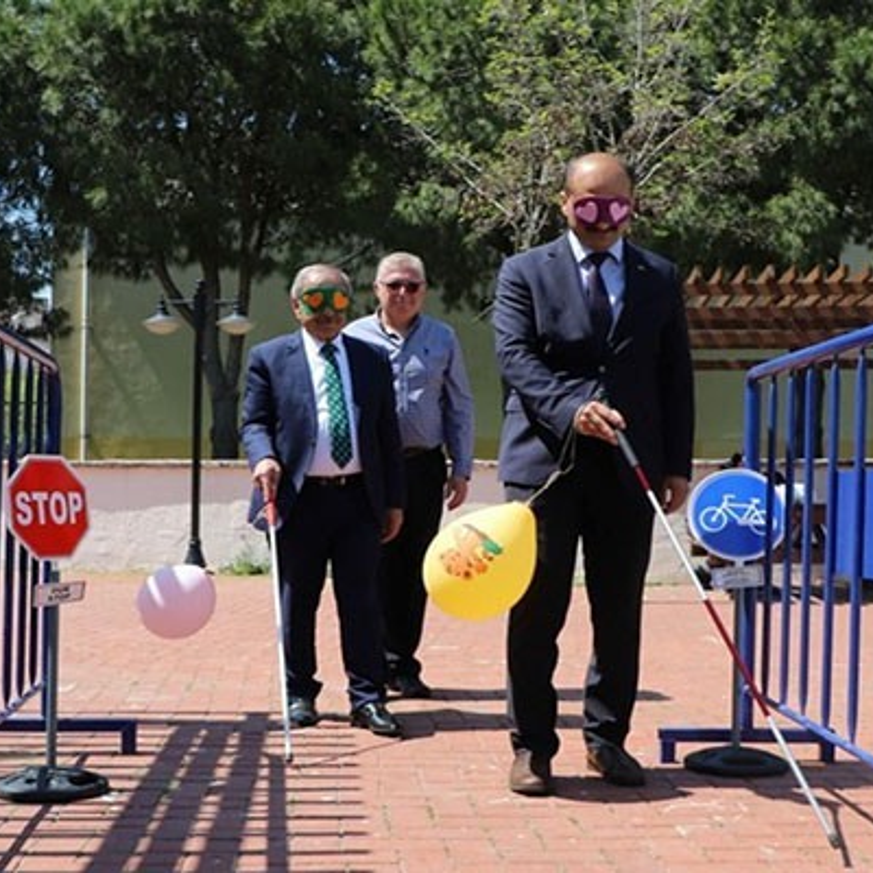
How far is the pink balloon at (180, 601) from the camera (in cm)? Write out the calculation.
Endpoints: (135, 601), (216, 601)
True span ≈ 27.8 cm
Span in pixels = 216 − 135 = 81 px
Focal length ≈ 1430 px
Depth = focal length × true span / span in pixels = 1430 × 27.8 / 81 = 490.8 cm
